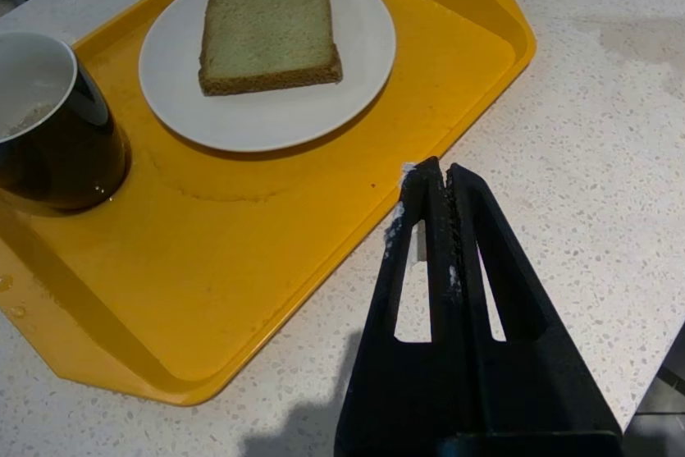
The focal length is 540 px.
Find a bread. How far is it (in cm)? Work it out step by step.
Pixel: (269, 23)
Edge pixels: (203, 29), (332, 13)
Size in pixels = √((332 − 203)² + (29 − 13)²) = 130 px
Actual size ≈ 10.3 cm
Distance = focal length × actual size / size in pixels = 540 × 10.3 / 130 = 42.8 cm
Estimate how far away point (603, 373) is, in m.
0.318
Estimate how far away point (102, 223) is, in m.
0.370
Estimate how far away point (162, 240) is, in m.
0.363
